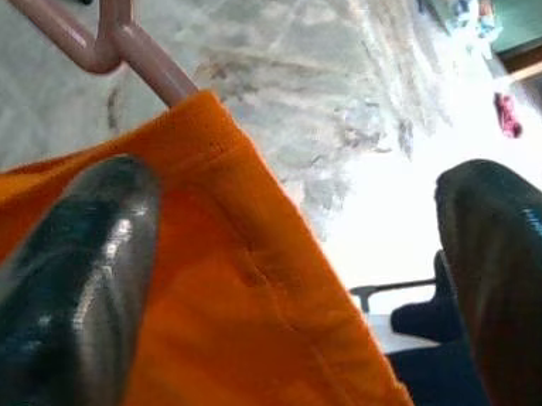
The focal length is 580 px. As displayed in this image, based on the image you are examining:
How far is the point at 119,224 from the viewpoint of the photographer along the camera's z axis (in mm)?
79

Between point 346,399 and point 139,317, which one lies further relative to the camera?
point 346,399

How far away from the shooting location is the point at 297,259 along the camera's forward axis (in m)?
0.117

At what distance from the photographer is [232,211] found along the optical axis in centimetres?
11.4

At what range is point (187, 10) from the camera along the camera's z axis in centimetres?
119.1

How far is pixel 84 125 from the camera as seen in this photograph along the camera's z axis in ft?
3.115

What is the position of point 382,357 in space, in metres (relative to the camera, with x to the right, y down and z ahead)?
(0.023, 0.032, 0.123)

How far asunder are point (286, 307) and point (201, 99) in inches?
1.82

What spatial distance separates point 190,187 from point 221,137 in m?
0.013

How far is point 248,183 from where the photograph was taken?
0.364 feet

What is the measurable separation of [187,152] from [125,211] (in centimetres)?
2.6

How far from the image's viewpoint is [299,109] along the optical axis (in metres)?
1.390

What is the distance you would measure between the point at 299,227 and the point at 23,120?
86.5cm

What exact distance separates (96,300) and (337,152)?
55.78 inches

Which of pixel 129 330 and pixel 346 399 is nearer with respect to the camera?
pixel 129 330

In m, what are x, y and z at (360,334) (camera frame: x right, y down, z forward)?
(0.018, 0.027, 0.122)

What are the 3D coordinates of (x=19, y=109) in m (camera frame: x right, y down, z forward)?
(-0.394, -0.146, 0.875)

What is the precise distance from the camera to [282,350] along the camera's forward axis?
0.123 meters

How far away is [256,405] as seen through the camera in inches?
4.88
